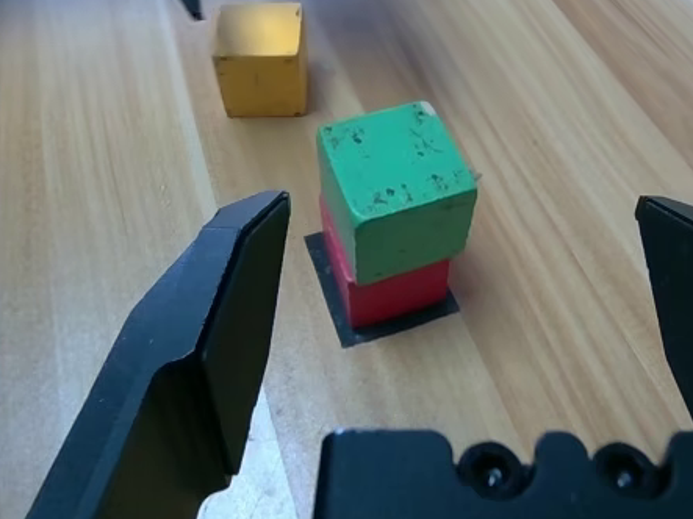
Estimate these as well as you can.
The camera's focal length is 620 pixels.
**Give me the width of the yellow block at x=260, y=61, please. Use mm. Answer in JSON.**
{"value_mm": 42}

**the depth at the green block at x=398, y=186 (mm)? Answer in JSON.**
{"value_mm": 191}

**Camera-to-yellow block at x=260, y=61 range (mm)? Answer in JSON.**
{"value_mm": 278}

